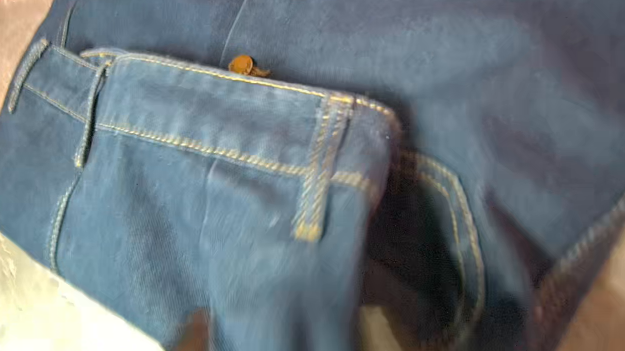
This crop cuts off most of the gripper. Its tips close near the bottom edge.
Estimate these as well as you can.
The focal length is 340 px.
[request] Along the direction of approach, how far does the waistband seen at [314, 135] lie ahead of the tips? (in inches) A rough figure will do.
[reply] 3
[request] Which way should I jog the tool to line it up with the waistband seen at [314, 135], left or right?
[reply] right
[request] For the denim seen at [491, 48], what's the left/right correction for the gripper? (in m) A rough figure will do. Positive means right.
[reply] +0.10
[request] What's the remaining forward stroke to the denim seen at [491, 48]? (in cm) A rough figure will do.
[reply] 10
